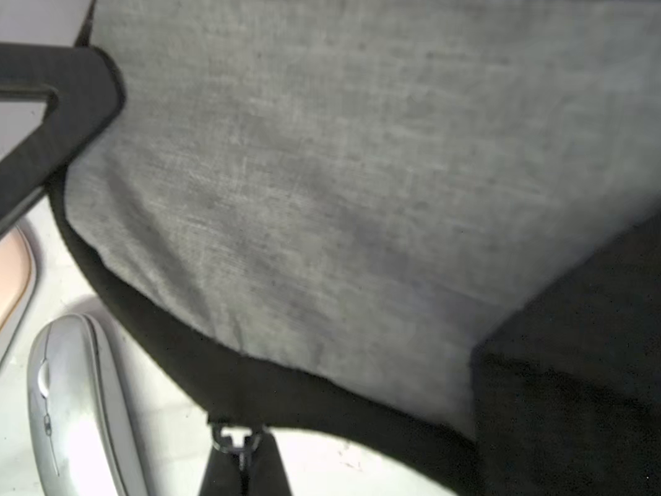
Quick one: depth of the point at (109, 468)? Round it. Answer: 0.16 m
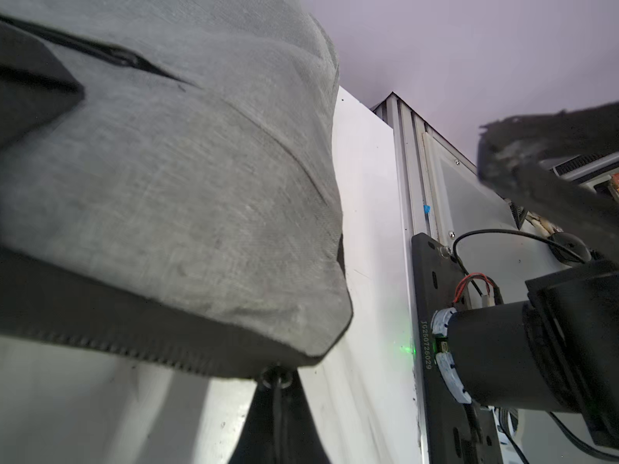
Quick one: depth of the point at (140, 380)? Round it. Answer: 0.10 m
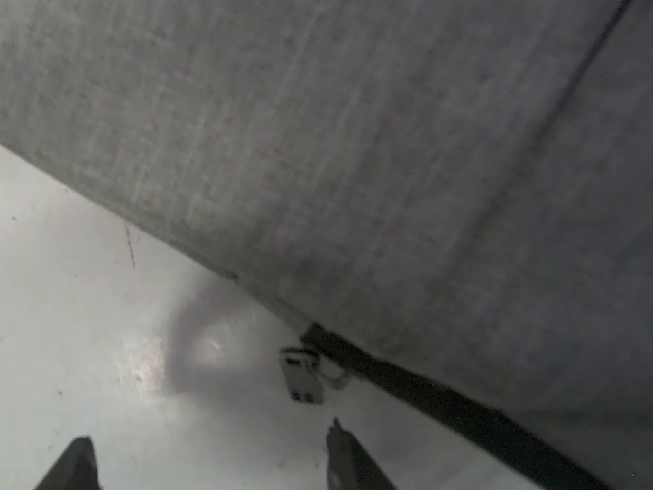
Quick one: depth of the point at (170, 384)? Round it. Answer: 0.11 m
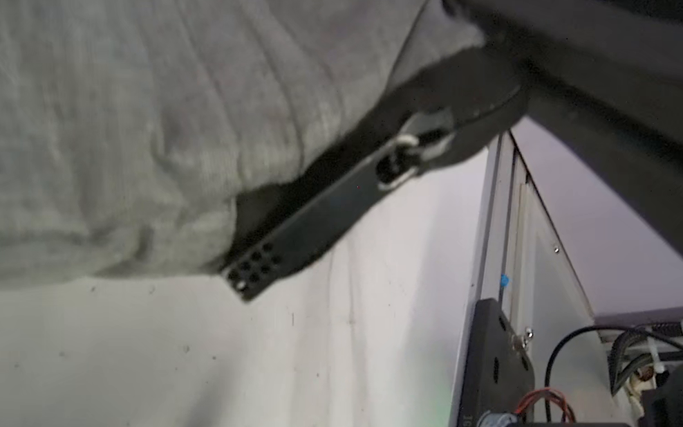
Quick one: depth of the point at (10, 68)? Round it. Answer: 0.07 m
